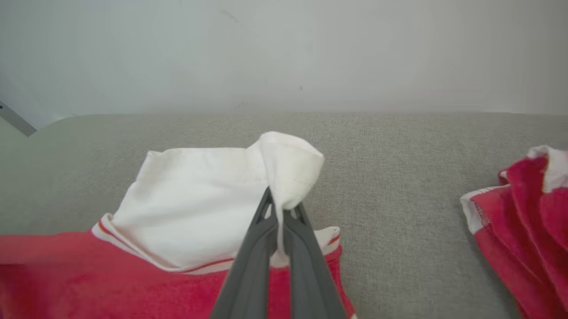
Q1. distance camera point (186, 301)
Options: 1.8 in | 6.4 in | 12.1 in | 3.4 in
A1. 6.4 in

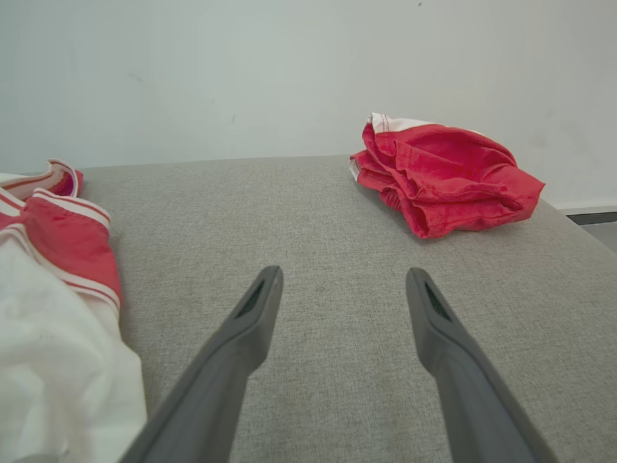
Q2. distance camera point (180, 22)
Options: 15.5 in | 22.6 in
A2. 22.6 in

